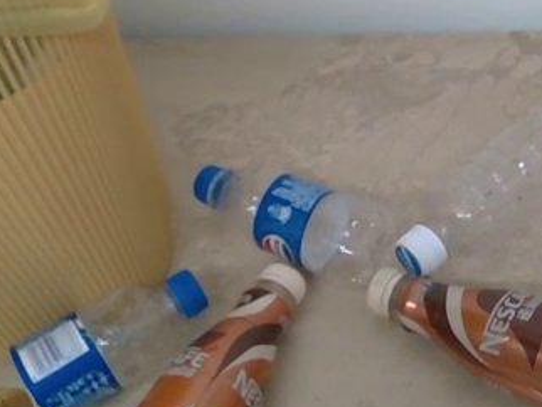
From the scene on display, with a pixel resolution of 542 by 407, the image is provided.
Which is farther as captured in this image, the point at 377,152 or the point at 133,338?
the point at 377,152

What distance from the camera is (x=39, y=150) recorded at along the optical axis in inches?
14.07

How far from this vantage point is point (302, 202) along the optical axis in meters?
0.443

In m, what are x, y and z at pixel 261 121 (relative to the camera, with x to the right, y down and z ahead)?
(-0.007, -0.074, 0.605)

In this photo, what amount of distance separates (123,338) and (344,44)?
38.8 cm

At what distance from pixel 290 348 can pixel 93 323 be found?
0.400 ft

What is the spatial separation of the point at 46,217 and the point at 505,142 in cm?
29.6

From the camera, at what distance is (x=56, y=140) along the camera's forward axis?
0.361m

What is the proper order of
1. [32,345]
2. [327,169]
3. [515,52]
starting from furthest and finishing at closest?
1. [515,52]
2. [327,169]
3. [32,345]

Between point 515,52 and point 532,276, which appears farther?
point 515,52

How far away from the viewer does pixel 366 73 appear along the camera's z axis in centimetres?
62.9

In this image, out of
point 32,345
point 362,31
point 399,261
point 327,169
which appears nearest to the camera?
point 32,345

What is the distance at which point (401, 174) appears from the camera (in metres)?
0.527

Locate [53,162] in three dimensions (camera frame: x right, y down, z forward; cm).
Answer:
(-11.3, -2.2, 36.6)

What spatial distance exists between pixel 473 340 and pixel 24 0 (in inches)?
11.11

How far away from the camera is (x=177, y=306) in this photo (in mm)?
436

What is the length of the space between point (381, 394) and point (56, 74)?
0.841ft

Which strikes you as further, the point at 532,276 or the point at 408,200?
the point at 408,200

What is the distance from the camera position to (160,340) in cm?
43.4

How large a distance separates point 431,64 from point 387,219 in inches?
9.70

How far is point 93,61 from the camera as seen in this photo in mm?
370

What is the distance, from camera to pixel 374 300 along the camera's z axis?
0.419 metres

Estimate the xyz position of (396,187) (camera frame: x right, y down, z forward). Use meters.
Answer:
(0.100, -0.013, 0.518)
